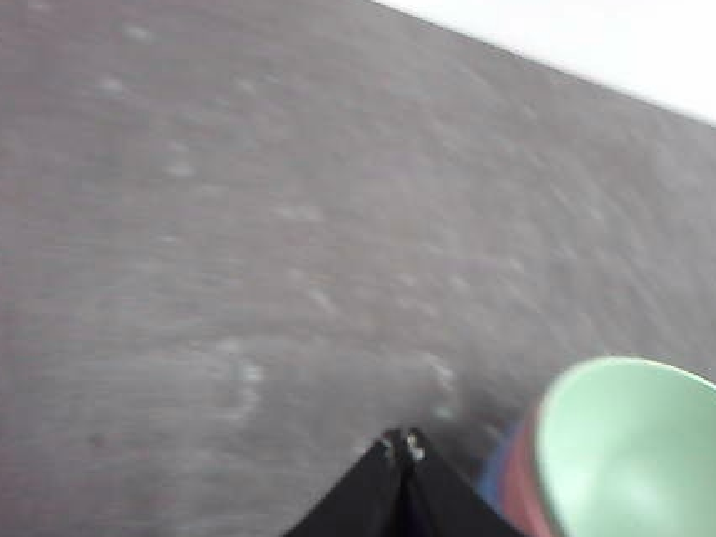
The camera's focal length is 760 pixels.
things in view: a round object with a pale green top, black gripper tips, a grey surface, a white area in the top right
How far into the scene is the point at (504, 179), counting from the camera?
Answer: About 66.4 cm from the camera.
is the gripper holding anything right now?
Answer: no, nothing can be seen held between its tips.
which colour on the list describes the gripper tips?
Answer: black
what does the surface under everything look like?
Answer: grey with pale scuffs
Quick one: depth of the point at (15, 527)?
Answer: Its depth is about 29.4 cm.
